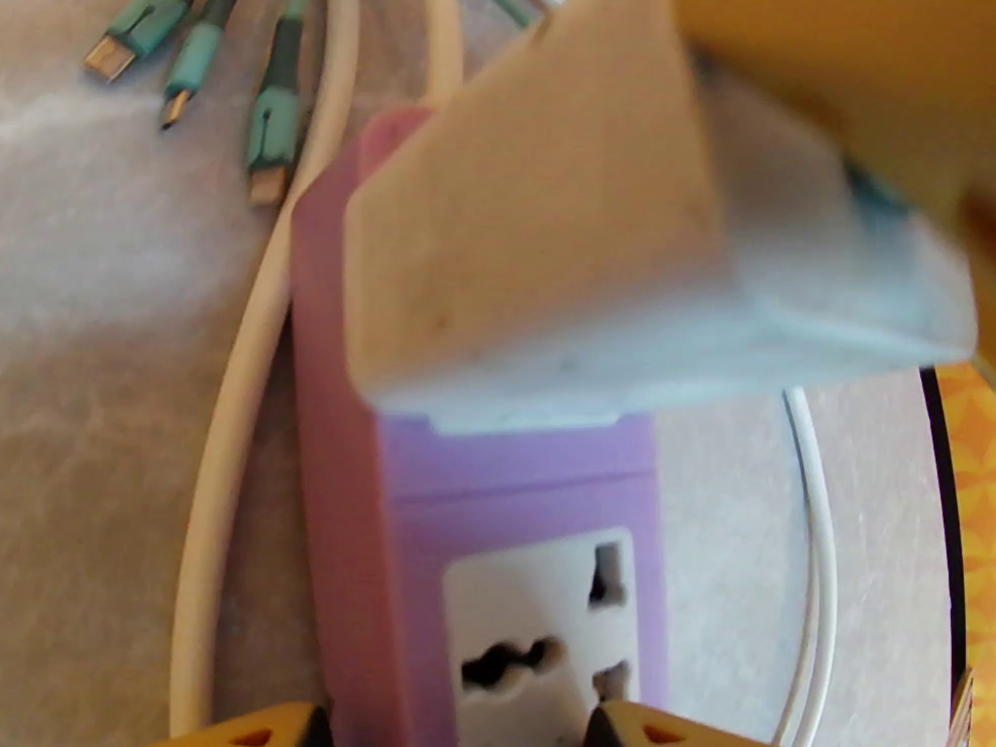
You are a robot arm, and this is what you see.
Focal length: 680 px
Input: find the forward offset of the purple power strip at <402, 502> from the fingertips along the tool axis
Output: 10 mm
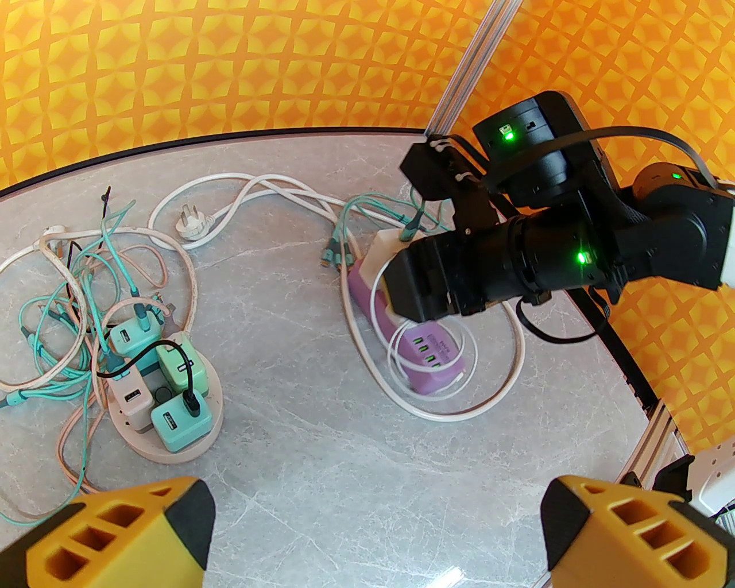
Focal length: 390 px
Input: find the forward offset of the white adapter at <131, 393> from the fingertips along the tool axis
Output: 112 mm
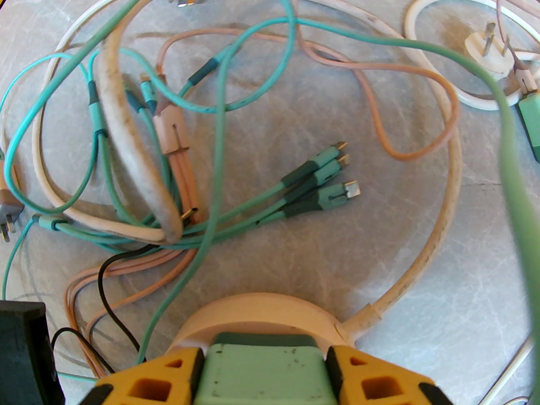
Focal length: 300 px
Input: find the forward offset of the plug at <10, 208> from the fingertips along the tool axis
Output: 87 mm
